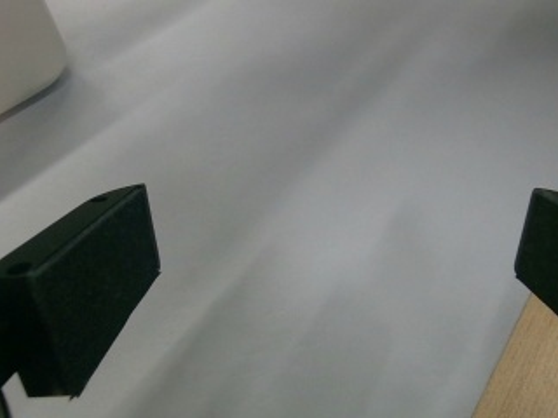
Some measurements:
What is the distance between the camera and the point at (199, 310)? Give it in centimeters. 12.8 centimeters.
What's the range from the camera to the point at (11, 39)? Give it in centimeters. 15.7 centimeters.
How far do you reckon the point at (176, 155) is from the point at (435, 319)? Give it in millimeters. 120 millimeters.
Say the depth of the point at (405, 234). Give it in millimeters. 143 millimeters.
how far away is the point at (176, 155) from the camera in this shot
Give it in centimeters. 16.4 centimeters.
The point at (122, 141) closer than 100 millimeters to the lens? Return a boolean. False
